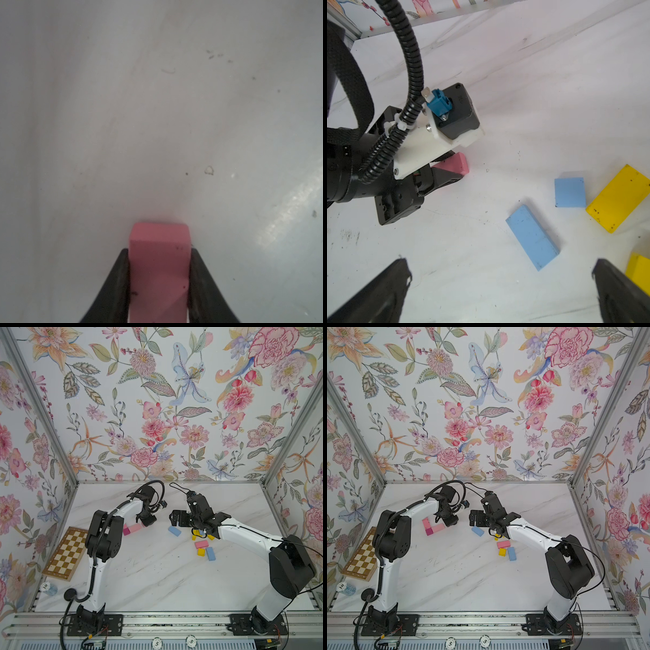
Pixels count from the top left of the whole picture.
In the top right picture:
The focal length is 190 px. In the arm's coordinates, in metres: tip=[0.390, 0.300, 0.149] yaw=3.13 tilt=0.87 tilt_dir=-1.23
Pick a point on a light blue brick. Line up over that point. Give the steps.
Light blue brick: at (532, 236)
Spot straight below the gripper: (542, 253)
Error right in the picture ≈ -0.010 m
Error up in the picture ≈ 0.015 m
Picture right, in the arm's axes = (cos(yaw), sin(yaw)) = (cos(3.13), sin(3.13)) = (-1.000, 0.012)
Picture up, in the arm's axes = (-sin(yaw), cos(yaw)) = (-0.012, -1.000)
Move = error right × picture right + error up × picture up = -0.010 × (-1.000, 0.012) + 0.015 × (-0.012, -1.000) = (0.010, -0.015) m
New position = tip + move = (0.390, 0.300) + (0.010, -0.015) = (0.400, 0.285) m
Length of the move = √(0.010² + (-0.015)²) = 0.018 m
Lined up already (within 0.02 m)? 0.018 < 0.02, so yes
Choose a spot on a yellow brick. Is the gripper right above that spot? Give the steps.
Yellow brick: at (619, 197)
Spot straight below the gripper: (542, 253)
Error right in the picture ≈ 0.078 m
Error up in the picture ≈ 0.050 m
Picture right, in the arm's axes = (cos(yaw), sin(yaw)) = (cos(3.13), sin(3.13)) = (-1.000, 0.012)
Picture up, in the arm's axes = (-sin(yaw), cos(yaw)) = (-0.012, -1.000)
Move = error right × picture right + error up × picture up = 0.078 × (-1.000, 0.012) + 0.050 × (-0.012, -1.000) = (-0.079, -0.049) m
New position = tip + move = (0.390, 0.300) + (-0.079, -0.049) = (0.311, 0.251) m
Length of the move = √((-0.079)² + (-0.049)²) = 0.093 m
Lined up (within 0.02 m)? 0.093 ≥ 0.02, so no
